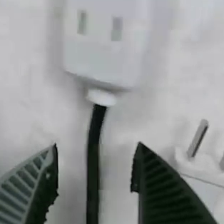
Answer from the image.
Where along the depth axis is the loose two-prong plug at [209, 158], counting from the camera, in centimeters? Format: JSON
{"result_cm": 13.7}
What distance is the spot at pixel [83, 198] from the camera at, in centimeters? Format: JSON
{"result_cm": 14.5}
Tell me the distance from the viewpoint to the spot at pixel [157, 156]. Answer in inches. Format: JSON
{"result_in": 4.7}
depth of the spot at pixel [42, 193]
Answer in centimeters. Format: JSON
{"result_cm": 10.6}
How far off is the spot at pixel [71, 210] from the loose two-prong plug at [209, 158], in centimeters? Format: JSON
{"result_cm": 6.3}
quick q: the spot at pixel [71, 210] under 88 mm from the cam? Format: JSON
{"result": false}
